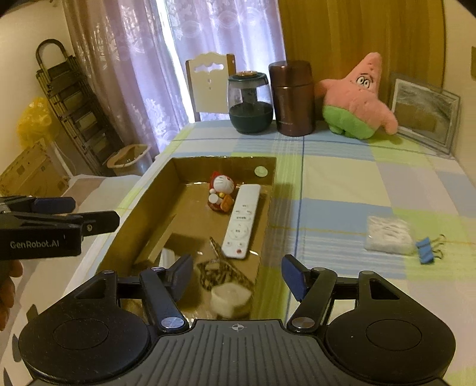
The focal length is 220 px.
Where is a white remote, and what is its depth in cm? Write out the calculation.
Position in the image: (241, 221)
Endpoints: (230, 217), (253, 223)
Size in the image = sqrt((253 - 230)^2 + (223 - 217)^2) = 24 px
True size: about 3.9 cm
Depth = focal length * true size / size in the image = 220 * 3.9 / 24 = 35.8 cm
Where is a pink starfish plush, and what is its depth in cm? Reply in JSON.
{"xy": [358, 98], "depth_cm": 42.0}
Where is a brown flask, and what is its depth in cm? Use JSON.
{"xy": [293, 98], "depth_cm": 49.0}
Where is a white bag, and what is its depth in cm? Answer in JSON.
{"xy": [388, 234], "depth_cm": 26.9}
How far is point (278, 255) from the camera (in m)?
0.315
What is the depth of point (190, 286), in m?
0.294
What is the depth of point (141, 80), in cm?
143.8
